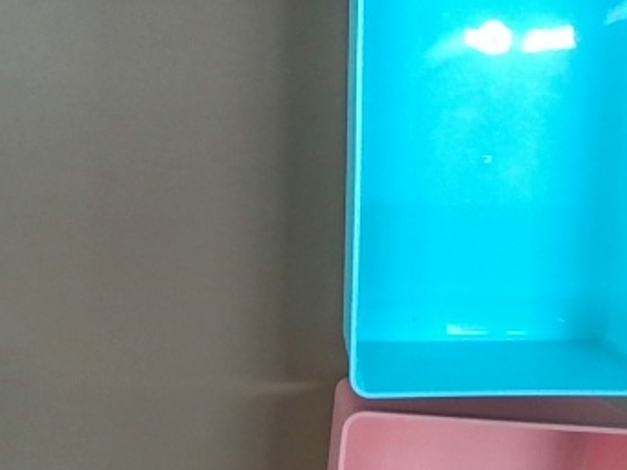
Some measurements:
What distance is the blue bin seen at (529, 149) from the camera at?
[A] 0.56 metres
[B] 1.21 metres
A
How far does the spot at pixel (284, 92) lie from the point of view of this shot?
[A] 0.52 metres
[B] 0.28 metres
A
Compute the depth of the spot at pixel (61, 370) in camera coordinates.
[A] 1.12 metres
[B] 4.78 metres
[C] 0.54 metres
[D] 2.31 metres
C
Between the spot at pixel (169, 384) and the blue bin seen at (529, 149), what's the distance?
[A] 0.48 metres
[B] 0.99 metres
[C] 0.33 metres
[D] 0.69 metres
C
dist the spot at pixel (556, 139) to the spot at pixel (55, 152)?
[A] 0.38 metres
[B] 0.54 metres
A
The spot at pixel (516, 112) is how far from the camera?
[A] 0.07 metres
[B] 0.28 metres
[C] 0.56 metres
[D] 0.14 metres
C
